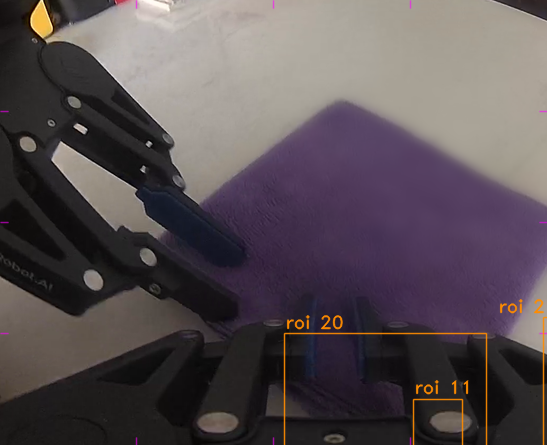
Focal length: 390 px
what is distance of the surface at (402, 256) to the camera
About 6.9 inches
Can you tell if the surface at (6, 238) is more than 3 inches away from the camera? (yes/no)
Yes
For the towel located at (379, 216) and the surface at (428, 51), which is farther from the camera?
The surface at (428, 51)
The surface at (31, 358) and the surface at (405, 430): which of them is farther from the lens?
The surface at (31, 358)
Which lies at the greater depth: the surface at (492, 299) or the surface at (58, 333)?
The surface at (58, 333)
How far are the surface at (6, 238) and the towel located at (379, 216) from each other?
About 6.5 inches
